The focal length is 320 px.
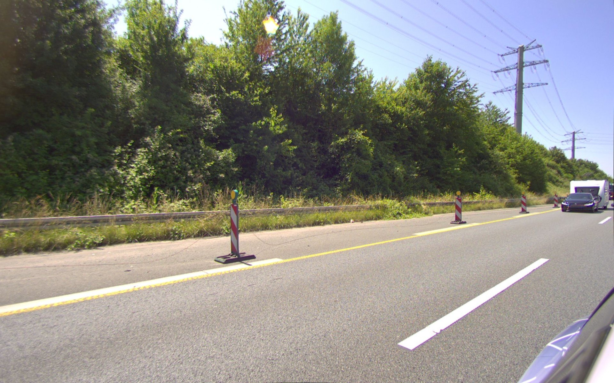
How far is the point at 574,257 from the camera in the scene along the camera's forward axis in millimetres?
7069

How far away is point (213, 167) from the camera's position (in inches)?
570

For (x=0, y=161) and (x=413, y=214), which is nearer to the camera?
(x=0, y=161)

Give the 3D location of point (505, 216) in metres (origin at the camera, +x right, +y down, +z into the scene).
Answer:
(11.60, 1.58, 18.17)

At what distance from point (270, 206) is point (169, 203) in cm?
412

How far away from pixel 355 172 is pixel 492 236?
418 inches

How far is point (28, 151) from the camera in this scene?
11.0m

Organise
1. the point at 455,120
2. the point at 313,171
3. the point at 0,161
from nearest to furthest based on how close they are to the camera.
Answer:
the point at 0,161, the point at 313,171, the point at 455,120

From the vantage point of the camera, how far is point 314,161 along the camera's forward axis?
71.3ft

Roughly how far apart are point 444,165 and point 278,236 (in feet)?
86.1

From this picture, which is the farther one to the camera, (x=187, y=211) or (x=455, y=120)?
(x=455, y=120)

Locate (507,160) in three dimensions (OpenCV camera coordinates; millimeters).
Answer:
(25434, -3299, 39340)

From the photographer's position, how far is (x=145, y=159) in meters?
12.8

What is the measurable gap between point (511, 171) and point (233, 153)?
3694 cm

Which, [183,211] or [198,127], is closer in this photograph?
[183,211]

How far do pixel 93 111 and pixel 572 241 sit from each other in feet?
58.7

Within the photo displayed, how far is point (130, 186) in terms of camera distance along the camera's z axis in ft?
38.1

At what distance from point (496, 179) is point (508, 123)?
17671 mm

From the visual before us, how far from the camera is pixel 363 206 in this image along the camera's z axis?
16.5m

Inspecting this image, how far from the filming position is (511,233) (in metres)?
10.9

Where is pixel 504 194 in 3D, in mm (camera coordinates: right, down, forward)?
(21547, 718, 34003)

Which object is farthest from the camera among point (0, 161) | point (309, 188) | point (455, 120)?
point (455, 120)

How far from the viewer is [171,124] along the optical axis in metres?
14.7
